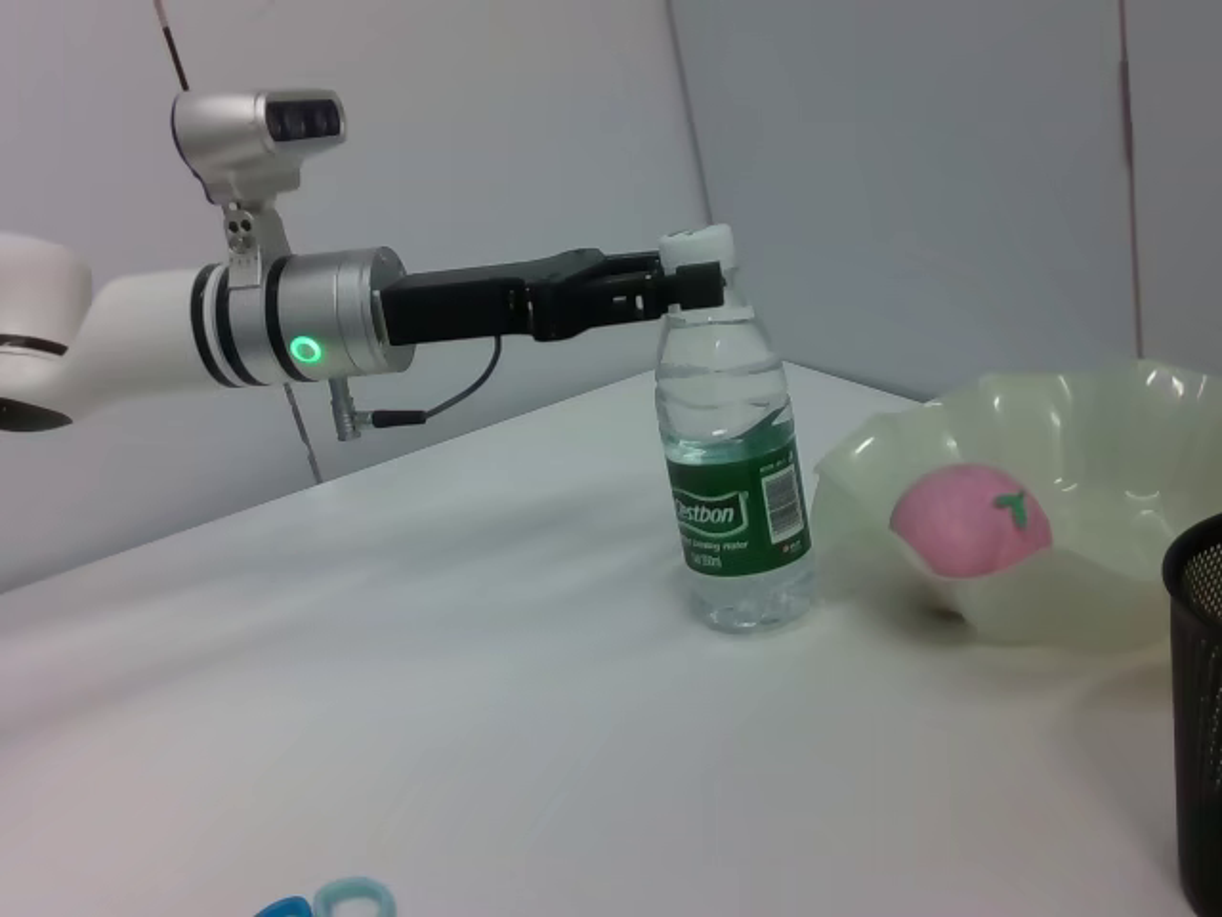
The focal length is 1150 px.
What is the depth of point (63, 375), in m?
0.535
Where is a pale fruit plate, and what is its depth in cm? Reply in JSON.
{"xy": [1114, 447], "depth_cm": 57.5}
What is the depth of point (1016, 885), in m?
0.365
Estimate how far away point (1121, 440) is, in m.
0.573
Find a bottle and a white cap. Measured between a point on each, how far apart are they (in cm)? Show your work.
Bottle: pixel (722, 392), depth ≈ 49.4 cm
White cap: pixel (711, 243), depth ≈ 48.2 cm
Offset in the image plane ≈ 6.2 cm
Depth offset = 49.4 - 48.2 = 1.2 cm
Total distance = sqrt(offset in the image plane^2 + depth offset^2) = sqrt(6.2^2 + 1.2^2) = 6.3 cm
